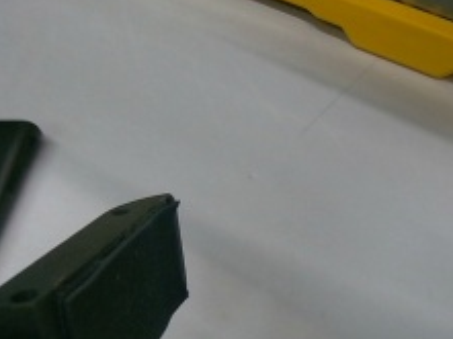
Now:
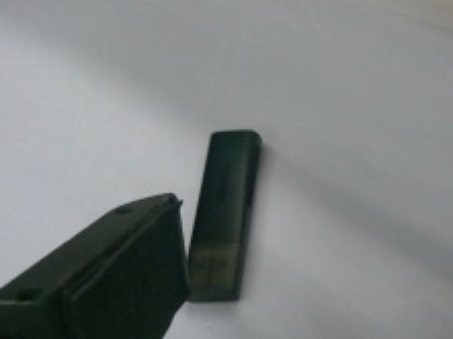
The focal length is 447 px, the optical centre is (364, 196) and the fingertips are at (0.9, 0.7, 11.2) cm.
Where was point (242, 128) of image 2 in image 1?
[20, 119]
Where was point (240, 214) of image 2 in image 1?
out of view
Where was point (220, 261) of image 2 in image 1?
out of view
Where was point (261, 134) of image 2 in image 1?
[41, 127]
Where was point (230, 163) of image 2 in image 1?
out of view
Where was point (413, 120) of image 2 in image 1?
[205, 122]
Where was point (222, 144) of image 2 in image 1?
out of view
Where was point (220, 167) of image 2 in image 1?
out of view
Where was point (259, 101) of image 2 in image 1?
[51, 98]
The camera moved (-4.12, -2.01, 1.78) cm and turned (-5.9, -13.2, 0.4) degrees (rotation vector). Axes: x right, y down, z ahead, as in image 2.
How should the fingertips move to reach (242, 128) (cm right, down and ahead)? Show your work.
Match in image 1: (20, 119)
Lens distortion: small
Corrected for the turn = (20, 119) rotated by (5.9, 13.2, -0.4) degrees = (156, 86)
Disparity in x = 156 - 242 = -86 px
Pixels from centre = 156 - 364 = -208 px
Depth = (focal length × move right - pixels from centre × move ahead) / disparity = (447 × (-4.12) - (-208) × 1.78) / (-86) = (-1841.64 - (-370.24)) / (-86) = -1471.4 / (-86) = 17.1 cm
Right of the camera = (x - centre x) × depth / focal length = (242 - 364) × 17.1 / 447 = -4.7 cm
Down from the camera = (y - centre y) × depth / focal length = (128 - 196) × 17.1 / 447 = -2.6 cm
From the fingertips = (right, down, depth) - fingertips = (-4.7, -2.6, 17.1) - (0.9, 0.7, 11.2) = (-5.6, -3.3, 5.9) cm
Between the fingers? no
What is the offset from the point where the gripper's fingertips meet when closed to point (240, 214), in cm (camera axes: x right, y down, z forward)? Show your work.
Match in image 1: out of view, so can't triangulate
Depth by eye ≈ 14.1 cm
Right of the camera = (x - centre x) × depth / focal length = (240 - 364) × 14.1 / 447 = -3.9 cm
Down from the camera = (y - centre y) × depth / focal length = (214 - 196) × 14.1 / 447 = 0.6 cm
From the fingertips = (right, down, depth) - fingertips = (-3.9, 0.6, 14.1) - (0.9, 0.7, 11.2) = (-4.8, -0.1, 2.9) cm
Between the fingers? no
